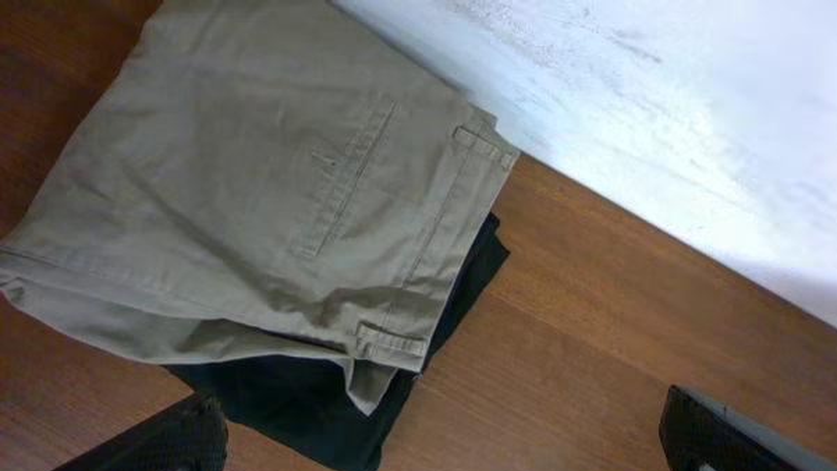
Lateral offset, tool tip to the black garment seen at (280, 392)? Use centimeters. Round it. Leave out the unit. Positive means right.
Answer:
-12
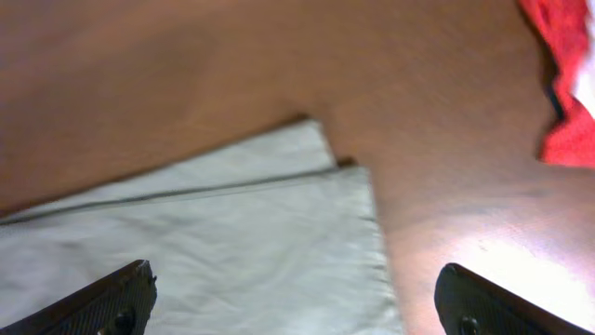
Lateral offset, tool tip to the red garment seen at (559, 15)? Use centimeters. Round it. Leave out the unit. Positive means right.
Answer:
+23
